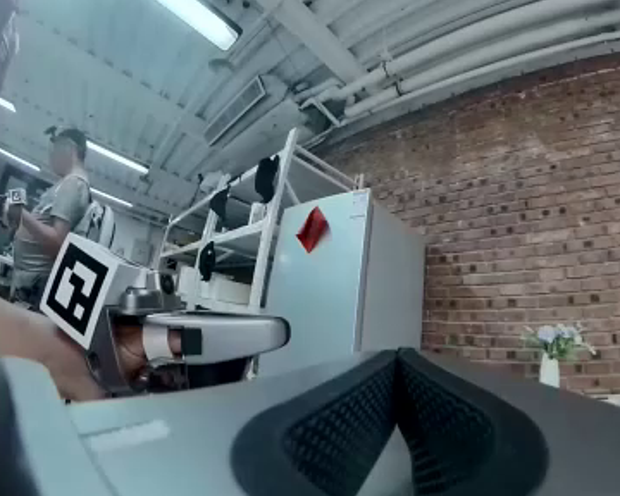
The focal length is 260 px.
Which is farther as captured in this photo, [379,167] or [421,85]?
[379,167]

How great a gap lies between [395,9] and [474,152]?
3.719 ft

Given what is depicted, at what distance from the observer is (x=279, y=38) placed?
173.8 cm

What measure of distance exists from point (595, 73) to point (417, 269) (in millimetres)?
1560

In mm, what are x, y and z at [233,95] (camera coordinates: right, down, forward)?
(-859, -1502, 2500)

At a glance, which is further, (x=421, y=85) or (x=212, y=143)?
(x=212, y=143)

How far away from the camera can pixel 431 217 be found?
134.6cm

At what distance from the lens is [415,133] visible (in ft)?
5.22

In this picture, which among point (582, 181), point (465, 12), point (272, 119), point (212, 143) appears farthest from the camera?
point (212, 143)

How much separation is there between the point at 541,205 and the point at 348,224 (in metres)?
0.92

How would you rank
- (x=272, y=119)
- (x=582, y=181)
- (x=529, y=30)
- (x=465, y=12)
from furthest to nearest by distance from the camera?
(x=272, y=119) > (x=465, y=12) > (x=529, y=30) > (x=582, y=181)

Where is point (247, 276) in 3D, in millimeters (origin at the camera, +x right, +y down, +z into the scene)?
(-564, 252, 2429)

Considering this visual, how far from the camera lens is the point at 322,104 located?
75.74 inches

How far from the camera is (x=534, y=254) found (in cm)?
86.4

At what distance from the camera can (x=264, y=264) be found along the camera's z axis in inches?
49.96

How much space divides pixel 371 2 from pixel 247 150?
6.371ft

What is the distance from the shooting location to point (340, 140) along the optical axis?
225.8 centimetres

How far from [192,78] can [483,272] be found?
3010mm

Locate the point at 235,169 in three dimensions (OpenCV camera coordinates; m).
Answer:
(-0.977, -0.965, 3.341)

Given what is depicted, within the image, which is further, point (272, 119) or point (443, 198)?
point (272, 119)

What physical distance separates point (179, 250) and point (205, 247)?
103.9cm

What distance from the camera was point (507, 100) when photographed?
108.9 centimetres

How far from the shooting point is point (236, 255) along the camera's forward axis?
2046 mm
